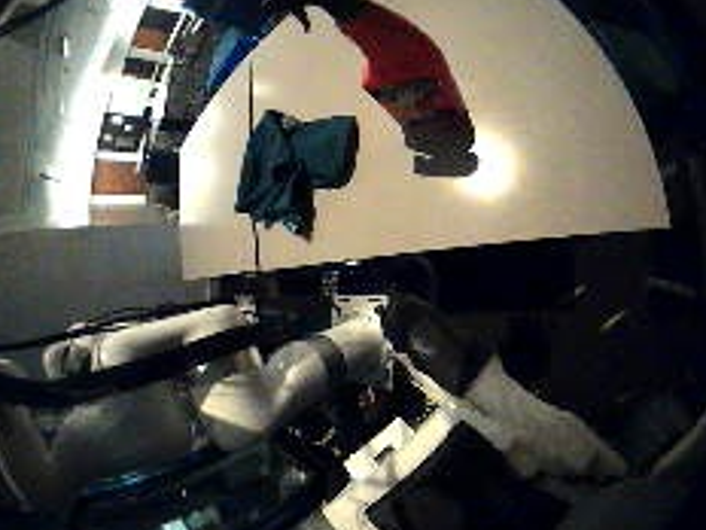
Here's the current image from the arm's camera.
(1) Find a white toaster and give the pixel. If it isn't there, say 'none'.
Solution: none
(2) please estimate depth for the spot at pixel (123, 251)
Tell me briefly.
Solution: It's about 147.1 centimetres away.
